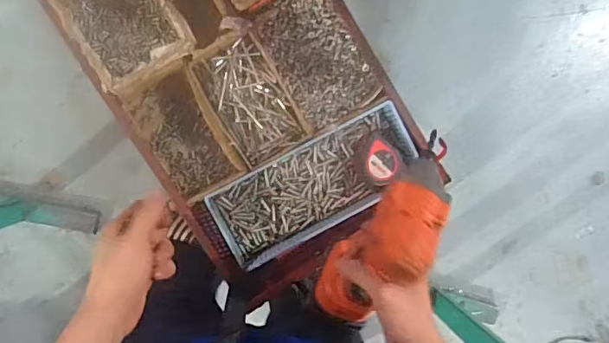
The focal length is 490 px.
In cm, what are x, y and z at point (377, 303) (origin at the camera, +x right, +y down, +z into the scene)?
(7.1, 12.8, 47.8)

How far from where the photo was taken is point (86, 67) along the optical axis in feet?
2.162

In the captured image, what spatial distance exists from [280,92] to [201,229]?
0.222 m

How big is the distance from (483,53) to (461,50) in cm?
6.3

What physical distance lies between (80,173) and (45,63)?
309mm

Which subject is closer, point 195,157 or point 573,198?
point 195,157

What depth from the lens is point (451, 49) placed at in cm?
146.1

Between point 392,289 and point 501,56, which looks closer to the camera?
point 392,289

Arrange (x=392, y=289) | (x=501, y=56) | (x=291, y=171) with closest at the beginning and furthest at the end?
(x=392, y=289) < (x=291, y=171) < (x=501, y=56)

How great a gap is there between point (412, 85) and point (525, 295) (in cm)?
72.9

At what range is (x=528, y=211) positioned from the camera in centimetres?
151.8

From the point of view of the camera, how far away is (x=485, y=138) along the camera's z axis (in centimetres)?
147.0

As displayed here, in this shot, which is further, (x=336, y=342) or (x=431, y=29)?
(x=431, y=29)

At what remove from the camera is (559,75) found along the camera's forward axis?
4.970ft

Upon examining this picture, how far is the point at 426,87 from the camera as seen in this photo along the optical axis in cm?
149.3

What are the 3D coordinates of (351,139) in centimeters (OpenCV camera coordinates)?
(7.1, -4.9, 74.1)

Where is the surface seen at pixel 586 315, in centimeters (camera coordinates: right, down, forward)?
(88.0, 45.0, 154.5)

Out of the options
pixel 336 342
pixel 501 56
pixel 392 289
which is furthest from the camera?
pixel 501 56

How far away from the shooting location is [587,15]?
4.947ft

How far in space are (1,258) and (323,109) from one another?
1058 millimetres

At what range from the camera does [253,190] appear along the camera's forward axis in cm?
73.6

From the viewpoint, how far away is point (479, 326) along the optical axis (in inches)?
46.00

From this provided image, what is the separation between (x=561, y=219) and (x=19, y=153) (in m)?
1.607
